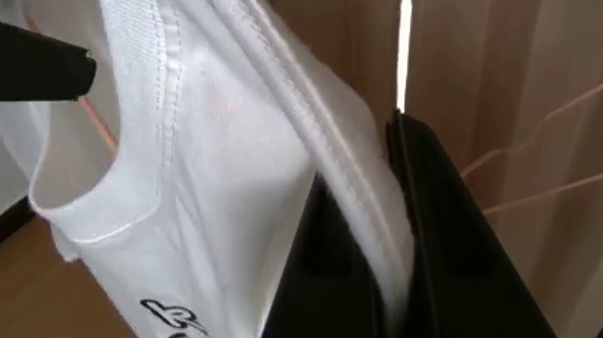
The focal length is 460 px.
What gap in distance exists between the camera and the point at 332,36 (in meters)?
0.856

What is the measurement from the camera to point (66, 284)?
5.183 ft

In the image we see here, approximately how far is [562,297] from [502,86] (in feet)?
1.760

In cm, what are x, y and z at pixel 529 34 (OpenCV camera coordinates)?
(32.9, -19.5, 62.9)

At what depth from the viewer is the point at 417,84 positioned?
2.682 ft

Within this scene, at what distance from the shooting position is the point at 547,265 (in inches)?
37.67

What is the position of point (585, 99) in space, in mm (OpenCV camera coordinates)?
(429, -106, 654)

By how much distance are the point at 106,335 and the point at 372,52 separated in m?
1.175

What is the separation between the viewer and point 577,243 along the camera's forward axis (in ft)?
2.789

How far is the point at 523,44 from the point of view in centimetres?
64.7

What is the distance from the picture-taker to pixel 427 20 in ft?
2.355

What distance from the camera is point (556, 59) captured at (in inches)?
24.91

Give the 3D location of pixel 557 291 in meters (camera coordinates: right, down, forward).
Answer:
(0.561, 0.270, 0.966)

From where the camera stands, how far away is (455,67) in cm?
75.5

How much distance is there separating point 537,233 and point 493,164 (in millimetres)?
198
